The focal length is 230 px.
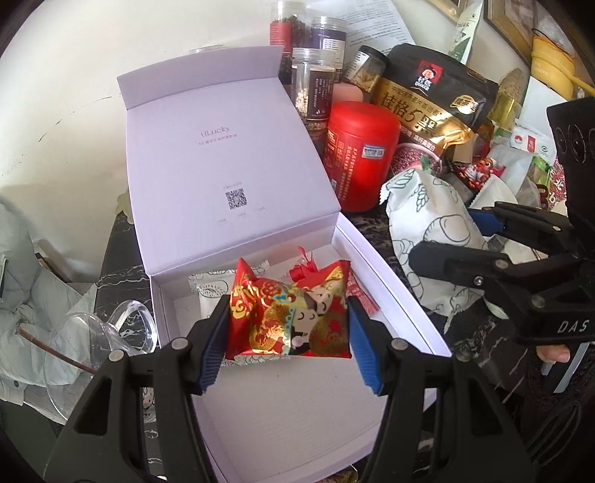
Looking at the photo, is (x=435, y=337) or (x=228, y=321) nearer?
(x=228, y=321)

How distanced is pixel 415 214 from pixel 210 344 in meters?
0.106

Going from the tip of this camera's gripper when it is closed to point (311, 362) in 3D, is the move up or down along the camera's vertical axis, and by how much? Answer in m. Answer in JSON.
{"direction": "down", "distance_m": 0.087}

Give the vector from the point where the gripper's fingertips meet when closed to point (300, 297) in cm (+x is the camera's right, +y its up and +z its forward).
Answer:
(0.5, 0.9, -3.1)

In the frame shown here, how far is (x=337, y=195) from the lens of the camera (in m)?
0.326

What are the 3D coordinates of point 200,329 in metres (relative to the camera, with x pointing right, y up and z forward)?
(-0.036, -0.037, 0.082)

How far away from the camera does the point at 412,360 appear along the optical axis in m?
0.062

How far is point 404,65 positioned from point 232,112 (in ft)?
0.962

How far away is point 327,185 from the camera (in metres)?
0.259

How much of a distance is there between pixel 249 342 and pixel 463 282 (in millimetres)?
103

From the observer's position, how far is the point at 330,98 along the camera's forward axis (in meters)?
0.263

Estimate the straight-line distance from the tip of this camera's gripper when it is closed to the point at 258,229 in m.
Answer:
0.110

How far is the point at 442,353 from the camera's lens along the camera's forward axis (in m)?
0.157

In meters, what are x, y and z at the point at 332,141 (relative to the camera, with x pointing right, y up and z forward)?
(0.056, 0.129, 0.282)

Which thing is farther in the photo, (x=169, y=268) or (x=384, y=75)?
(x=384, y=75)

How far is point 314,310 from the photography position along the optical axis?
0.097 meters

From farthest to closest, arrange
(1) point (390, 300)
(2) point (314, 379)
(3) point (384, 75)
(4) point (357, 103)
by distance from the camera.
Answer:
(3) point (384, 75) > (4) point (357, 103) > (1) point (390, 300) > (2) point (314, 379)

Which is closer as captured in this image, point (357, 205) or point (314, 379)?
point (314, 379)

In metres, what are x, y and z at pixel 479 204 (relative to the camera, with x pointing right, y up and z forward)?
(0.281, 0.050, 0.251)

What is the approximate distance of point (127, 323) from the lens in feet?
0.683

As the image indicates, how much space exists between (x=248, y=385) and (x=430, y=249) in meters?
0.191

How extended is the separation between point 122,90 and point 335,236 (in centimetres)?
33.7

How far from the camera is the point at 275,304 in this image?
0.315 ft

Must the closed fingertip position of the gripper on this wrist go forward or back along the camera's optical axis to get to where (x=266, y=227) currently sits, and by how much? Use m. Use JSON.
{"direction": "forward", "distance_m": 0.099}

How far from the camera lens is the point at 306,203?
0.247 metres

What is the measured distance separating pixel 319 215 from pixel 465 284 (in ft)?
0.601

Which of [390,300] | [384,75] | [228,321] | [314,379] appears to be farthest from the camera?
[384,75]
